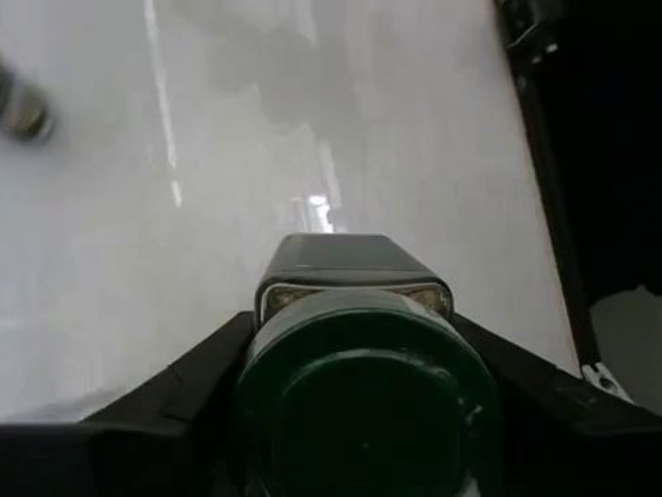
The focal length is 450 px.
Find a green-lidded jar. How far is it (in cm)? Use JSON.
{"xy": [368, 401], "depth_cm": 7.0}
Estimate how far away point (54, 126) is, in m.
0.378
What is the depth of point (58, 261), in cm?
37.1
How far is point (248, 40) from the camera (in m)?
0.394
